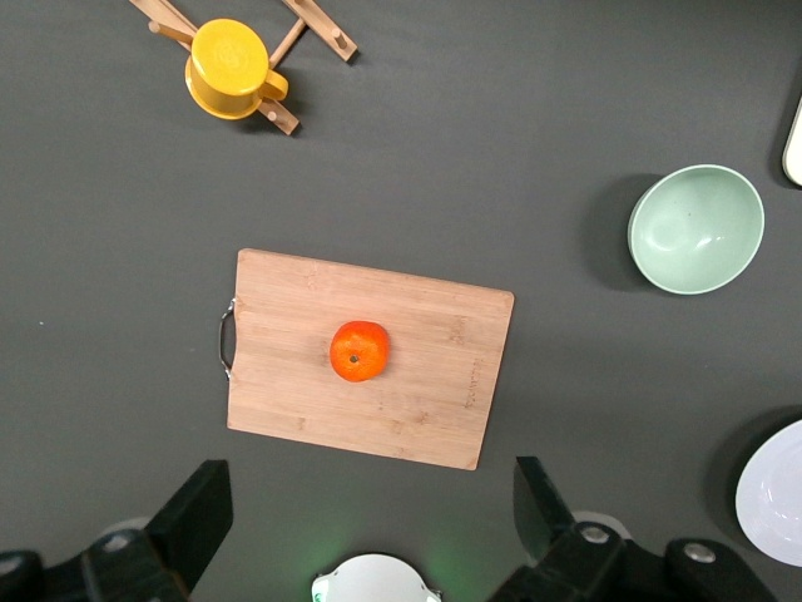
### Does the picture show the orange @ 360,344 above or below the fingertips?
Above.

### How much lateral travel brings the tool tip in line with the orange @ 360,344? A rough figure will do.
Left: 4 cm.

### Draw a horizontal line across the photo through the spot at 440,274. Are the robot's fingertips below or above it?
Below.

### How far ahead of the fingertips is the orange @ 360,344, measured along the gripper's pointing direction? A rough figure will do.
37 cm.

